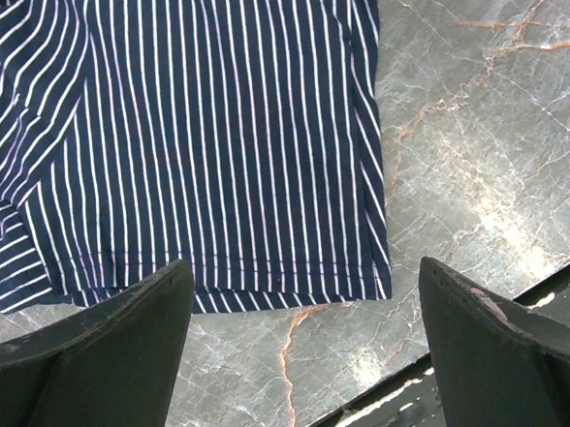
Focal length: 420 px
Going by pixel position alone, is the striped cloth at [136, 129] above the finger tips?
Yes.
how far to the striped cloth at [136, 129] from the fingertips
11.4 centimetres.
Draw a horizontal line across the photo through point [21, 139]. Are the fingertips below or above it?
Below.
